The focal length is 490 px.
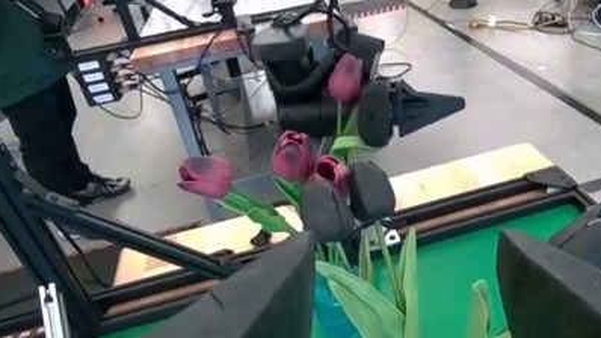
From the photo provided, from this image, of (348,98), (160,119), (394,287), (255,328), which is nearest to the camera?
(255,328)

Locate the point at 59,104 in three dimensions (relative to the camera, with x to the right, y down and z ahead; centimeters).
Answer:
(-95.0, -25.6, 207.7)

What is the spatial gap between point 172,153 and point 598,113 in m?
2.319

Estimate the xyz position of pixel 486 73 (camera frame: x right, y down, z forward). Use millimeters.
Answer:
(1197, -616, 3047)

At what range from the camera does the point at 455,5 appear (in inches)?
165.89

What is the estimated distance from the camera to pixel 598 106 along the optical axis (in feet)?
8.073

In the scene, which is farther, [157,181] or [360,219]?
[157,181]

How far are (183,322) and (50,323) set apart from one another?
66.1 centimetres

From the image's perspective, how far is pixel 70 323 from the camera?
66.9 centimetres

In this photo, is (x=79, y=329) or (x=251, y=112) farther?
(x=251, y=112)

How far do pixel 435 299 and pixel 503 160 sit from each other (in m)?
0.331

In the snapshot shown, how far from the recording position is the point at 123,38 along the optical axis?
195.5 cm

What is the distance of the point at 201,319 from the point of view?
69 millimetres

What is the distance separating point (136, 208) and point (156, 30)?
2.922 feet

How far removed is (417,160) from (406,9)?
2.590 m

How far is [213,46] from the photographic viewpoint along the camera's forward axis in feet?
6.052

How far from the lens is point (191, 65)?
6.150 ft

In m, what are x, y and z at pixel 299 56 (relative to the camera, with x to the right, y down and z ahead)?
(0.001, -0.117, 0.517)

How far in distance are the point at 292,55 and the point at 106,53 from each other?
5.209ft

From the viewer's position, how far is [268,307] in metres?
0.071

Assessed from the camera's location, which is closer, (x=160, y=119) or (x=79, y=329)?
(x=79, y=329)

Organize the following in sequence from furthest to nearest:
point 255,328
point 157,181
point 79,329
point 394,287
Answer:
point 157,181 > point 79,329 > point 394,287 > point 255,328

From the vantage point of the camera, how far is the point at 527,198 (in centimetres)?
72.6
